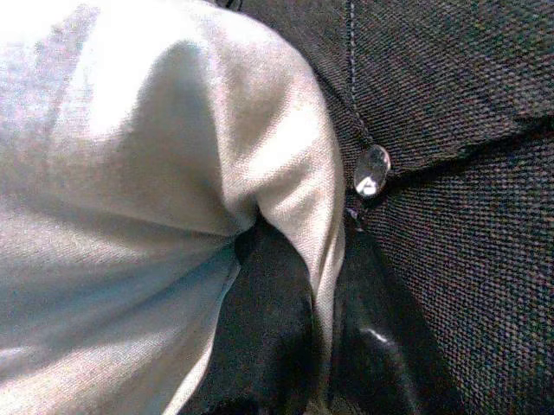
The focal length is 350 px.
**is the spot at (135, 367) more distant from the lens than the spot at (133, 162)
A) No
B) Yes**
B

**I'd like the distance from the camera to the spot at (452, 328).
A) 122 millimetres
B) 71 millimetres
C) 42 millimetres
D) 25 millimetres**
B

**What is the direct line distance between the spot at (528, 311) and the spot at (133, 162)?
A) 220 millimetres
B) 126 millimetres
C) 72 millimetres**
C

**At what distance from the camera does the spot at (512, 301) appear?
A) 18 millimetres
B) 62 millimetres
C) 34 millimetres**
B

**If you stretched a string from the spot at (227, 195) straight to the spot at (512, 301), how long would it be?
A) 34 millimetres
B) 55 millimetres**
B

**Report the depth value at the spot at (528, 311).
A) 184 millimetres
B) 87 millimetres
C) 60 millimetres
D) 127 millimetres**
C

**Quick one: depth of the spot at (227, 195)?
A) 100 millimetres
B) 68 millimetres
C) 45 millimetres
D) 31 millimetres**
B

